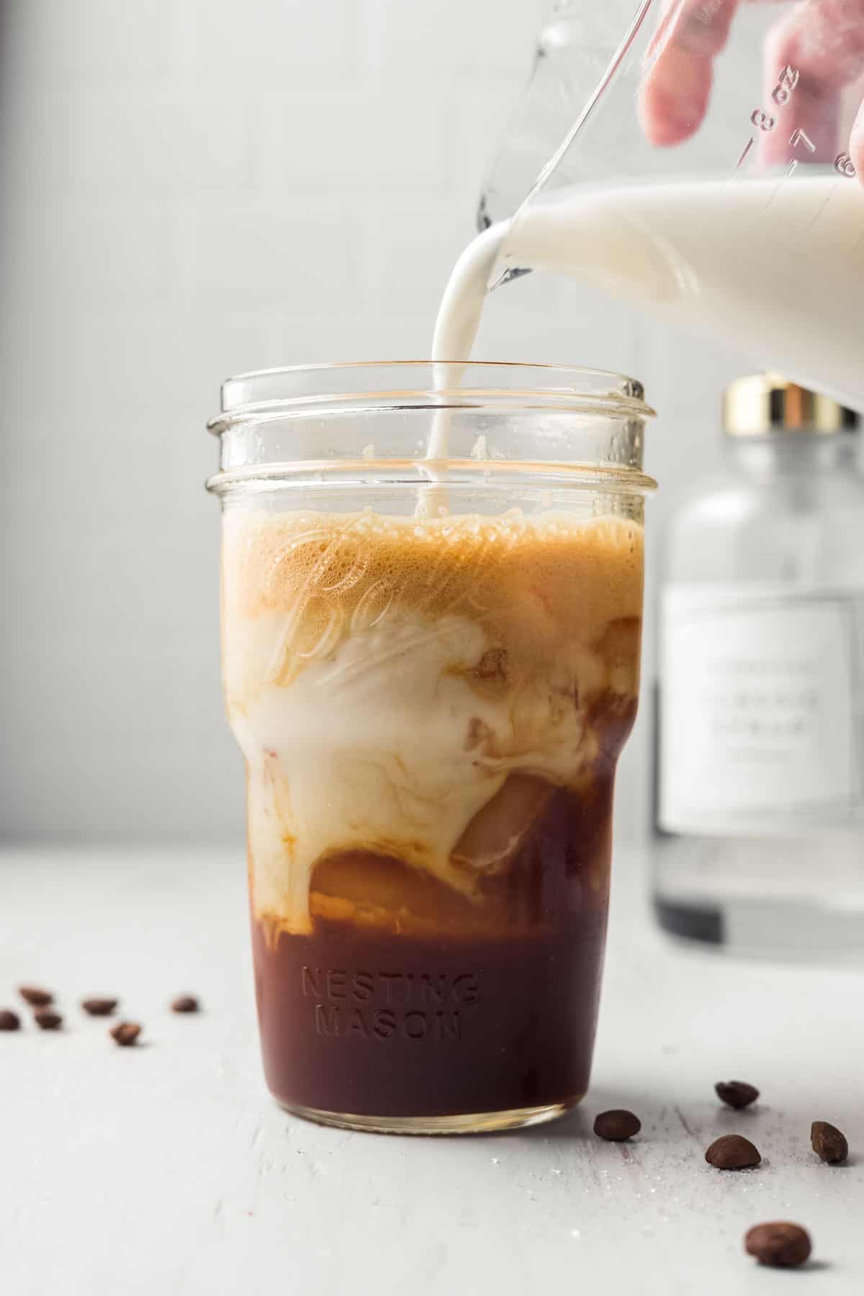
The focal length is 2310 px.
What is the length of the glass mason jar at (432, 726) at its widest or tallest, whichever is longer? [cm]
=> Probably 14.6 centimeters.
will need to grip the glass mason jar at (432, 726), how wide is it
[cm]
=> The glass mason jar at (432, 726): about 7.5 centimeters.
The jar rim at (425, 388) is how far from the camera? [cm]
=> 44.8 centimeters, roughly.
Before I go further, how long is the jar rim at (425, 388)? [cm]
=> 8.2 centimeters.
